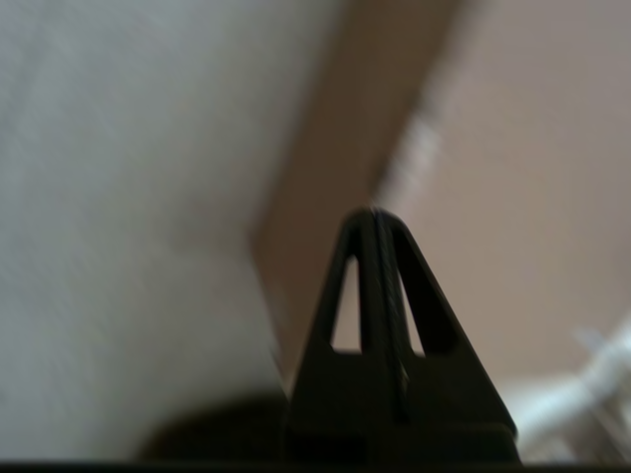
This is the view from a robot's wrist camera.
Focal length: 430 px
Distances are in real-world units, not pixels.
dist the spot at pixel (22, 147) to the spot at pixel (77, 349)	21.9cm
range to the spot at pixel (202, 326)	46.7cm
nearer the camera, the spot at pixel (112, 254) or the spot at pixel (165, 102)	The spot at pixel (165, 102)
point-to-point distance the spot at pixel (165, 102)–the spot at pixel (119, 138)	4.5cm
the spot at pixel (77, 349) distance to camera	43.4cm
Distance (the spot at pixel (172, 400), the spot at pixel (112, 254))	23.3cm
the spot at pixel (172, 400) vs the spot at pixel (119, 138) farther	The spot at pixel (172, 400)
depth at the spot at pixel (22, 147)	30.9cm
